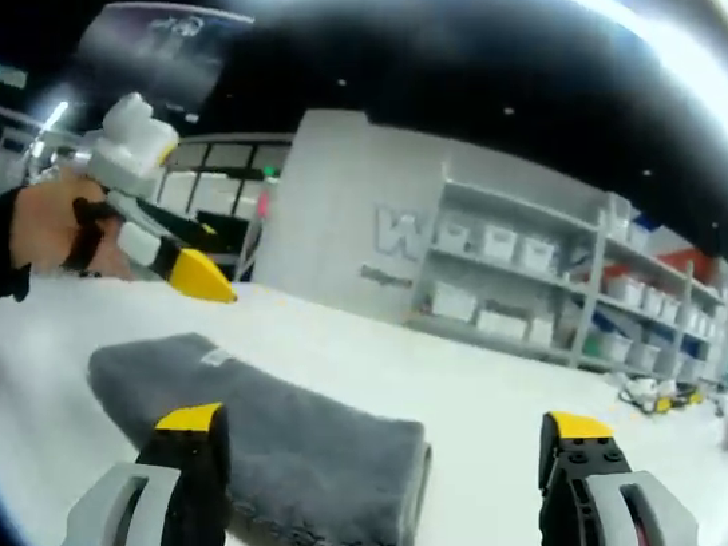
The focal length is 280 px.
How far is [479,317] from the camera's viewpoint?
2.25 m

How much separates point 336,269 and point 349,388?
2438mm

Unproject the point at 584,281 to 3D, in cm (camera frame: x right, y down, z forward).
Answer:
(228.9, 7.0, 231.9)

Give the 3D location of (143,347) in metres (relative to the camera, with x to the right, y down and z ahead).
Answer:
(-0.256, 0.082, 0.247)

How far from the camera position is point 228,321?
55.5 centimetres

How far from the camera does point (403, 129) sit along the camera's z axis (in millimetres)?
2774

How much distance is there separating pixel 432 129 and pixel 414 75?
70.3 centimetres

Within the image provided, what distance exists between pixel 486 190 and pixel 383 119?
1491mm

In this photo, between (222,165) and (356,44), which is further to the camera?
(222,165)

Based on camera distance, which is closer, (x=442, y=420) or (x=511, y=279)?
(x=442, y=420)

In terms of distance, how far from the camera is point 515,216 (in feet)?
7.59

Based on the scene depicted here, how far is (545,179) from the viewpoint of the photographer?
8.228 ft

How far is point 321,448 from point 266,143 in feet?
13.56

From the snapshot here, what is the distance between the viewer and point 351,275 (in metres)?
2.80

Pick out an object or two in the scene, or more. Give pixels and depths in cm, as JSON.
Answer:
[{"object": "table", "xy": [494, 419], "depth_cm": 37.0}, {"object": "folded towel", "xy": [283, 450], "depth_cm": 18.4}]

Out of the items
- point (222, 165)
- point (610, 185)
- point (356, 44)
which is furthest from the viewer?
point (222, 165)

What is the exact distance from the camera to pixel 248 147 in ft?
12.03

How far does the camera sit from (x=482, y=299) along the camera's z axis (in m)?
2.58
